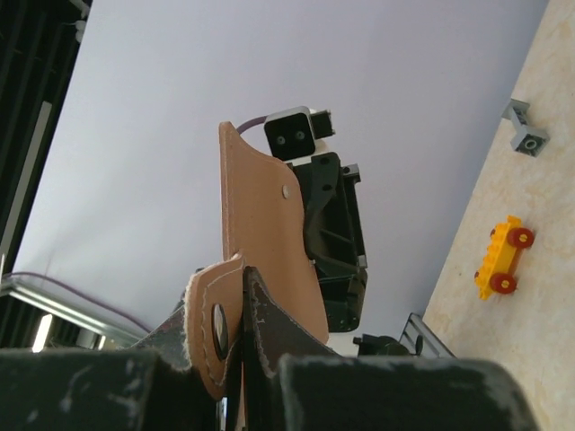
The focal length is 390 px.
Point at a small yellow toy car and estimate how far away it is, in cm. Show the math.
Pixel: (511, 238)
Edge pixels: (490, 295), (518, 218)
Span in pixels = √((518 - 490)² + (295 - 218)²) = 82 px
Real span ≈ 11.1 cm
Distance from the camera = focal length × real span / span in pixels = 390 × 11.1 / 82 = 52.8 cm
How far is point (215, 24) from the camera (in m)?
0.844
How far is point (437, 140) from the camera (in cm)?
78.9
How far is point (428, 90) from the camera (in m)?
0.786
